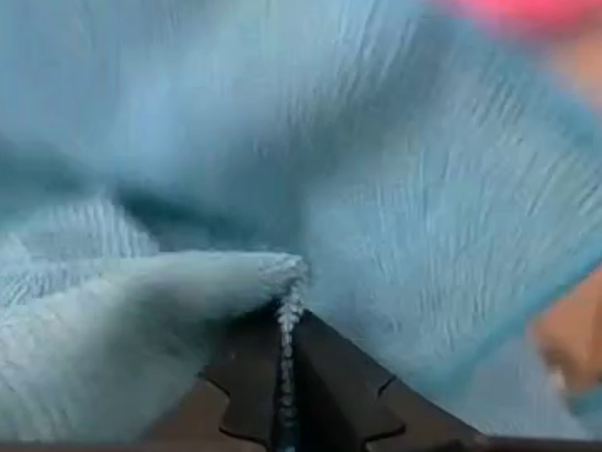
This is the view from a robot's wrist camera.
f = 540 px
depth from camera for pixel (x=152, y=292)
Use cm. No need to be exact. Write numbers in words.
Ten centimetres
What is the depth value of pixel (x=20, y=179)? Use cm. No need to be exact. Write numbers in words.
Fifteen centimetres
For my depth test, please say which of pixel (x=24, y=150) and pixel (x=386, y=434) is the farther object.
Pixel (x=24, y=150)
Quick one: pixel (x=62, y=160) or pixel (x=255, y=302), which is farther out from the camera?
Pixel (x=62, y=160)
